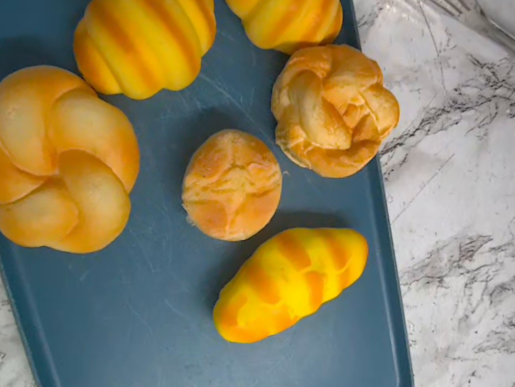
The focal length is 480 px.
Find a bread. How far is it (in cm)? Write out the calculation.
Position in the image: (52, 146)
Edge pixels: (33, 246), (71, 73)
Apparent size = √((71 - 33)² + (246 - 73)²) = 177 px
True size ≈ 9.2 cm
Depth = focal length · true size / apparent size = 480 · 9.2 / 177 = 24.9 cm
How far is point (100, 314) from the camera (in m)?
0.310
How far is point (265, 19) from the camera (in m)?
0.301
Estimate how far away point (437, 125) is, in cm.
40.9
